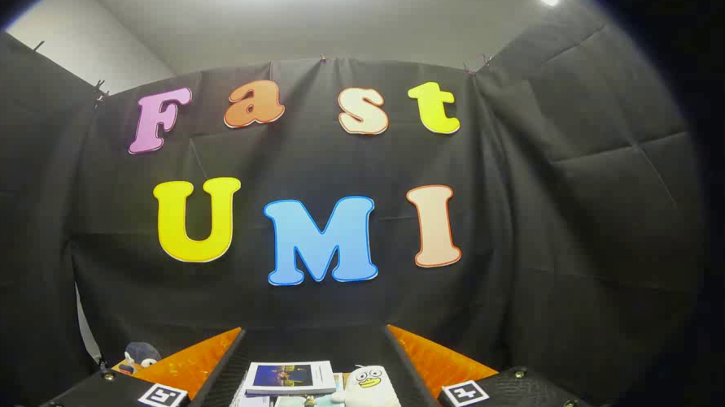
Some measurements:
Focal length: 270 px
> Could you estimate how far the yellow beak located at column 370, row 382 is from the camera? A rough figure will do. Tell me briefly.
Close to 475 millimeters.
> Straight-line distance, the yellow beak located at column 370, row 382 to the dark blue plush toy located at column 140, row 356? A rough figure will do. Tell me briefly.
582 millimeters
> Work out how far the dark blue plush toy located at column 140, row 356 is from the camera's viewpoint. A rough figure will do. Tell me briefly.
377 millimeters.
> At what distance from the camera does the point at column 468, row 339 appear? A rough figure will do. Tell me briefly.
Around 844 millimeters.
